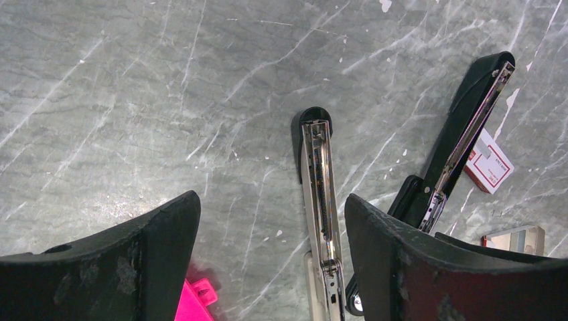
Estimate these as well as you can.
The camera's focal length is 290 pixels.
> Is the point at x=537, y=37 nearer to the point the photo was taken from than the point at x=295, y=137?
No.
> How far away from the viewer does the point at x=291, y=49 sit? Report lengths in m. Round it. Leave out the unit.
0.23
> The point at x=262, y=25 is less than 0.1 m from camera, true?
No.
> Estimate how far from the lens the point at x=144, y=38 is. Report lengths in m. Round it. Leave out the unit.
0.21
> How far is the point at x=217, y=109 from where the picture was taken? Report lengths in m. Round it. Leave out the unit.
0.23
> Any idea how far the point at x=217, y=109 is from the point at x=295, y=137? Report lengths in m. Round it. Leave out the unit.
0.07
